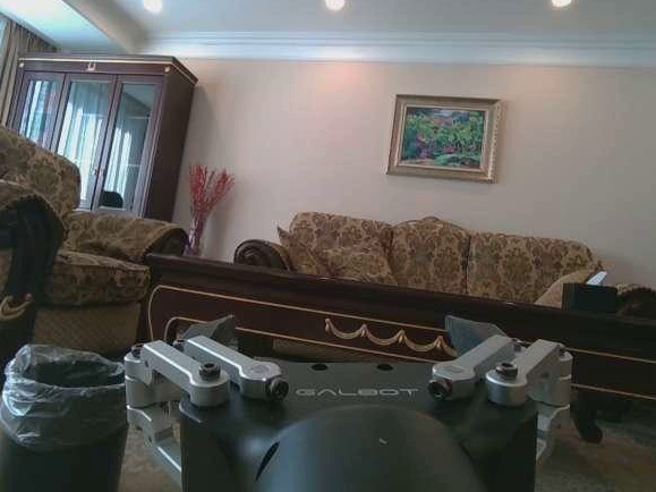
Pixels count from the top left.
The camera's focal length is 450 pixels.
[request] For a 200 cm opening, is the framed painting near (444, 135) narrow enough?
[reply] yes
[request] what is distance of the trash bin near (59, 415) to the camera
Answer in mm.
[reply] ~788 mm
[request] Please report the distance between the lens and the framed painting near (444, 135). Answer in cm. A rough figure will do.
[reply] ~349 cm
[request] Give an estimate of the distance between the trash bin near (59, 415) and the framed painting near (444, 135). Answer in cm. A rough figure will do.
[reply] ~324 cm
